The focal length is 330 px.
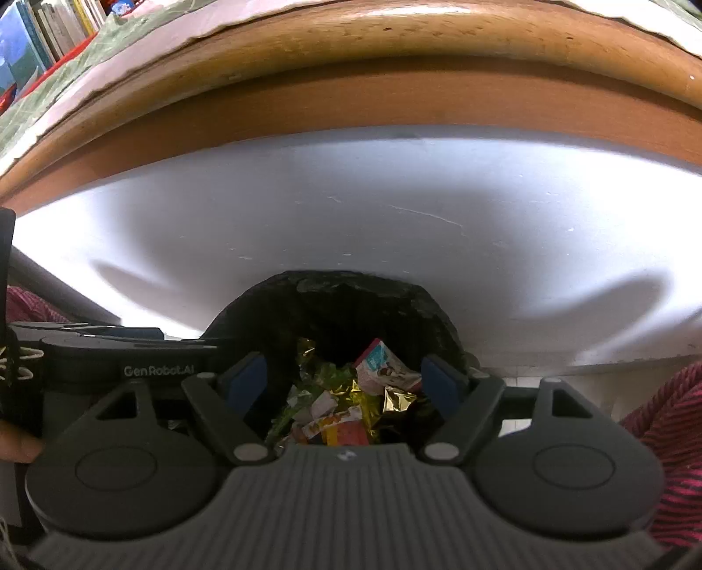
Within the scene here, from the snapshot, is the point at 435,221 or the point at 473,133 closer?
the point at 473,133

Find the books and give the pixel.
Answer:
(26,48)

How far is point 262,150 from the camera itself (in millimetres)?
193

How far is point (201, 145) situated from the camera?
0.16m

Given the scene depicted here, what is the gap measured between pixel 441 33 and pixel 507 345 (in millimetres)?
443

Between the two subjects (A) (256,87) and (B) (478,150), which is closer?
(A) (256,87)

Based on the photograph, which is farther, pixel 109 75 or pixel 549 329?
pixel 549 329

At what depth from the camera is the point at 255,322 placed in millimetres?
327

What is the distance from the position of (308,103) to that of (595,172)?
0.18m

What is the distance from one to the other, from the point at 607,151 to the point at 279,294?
1.005 ft

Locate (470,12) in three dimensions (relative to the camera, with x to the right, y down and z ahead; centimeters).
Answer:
(4.1, -8.9, 7.5)

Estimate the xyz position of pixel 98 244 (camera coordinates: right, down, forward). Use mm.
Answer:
(-343, -49, 351)

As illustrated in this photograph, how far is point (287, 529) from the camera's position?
0.04 m

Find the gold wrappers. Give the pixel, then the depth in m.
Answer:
[397,401], 0.333 m

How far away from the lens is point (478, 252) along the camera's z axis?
25.8cm

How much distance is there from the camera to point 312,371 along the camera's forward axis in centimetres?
38.1

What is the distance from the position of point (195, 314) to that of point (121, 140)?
1.390 feet

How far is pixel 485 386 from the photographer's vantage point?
3.35 inches

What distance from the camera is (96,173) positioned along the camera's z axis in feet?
0.60
